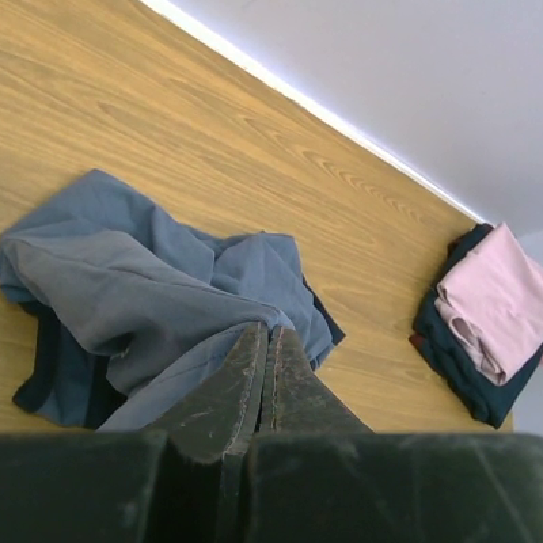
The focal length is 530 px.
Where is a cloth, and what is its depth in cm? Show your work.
Pixel: (501, 304)
Endpoints: (456, 263), (539, 344)
Size in the image = sqrt((539 - 456)^2 + (344 - 263)^2) = 116 px
True size: about 17.0 cm
Distance = focal length * true size / size in the image = 530 * 17.0 / 116 = 77.7 cm
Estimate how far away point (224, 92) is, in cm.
60.5
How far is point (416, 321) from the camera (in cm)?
74.6
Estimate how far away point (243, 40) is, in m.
0.62
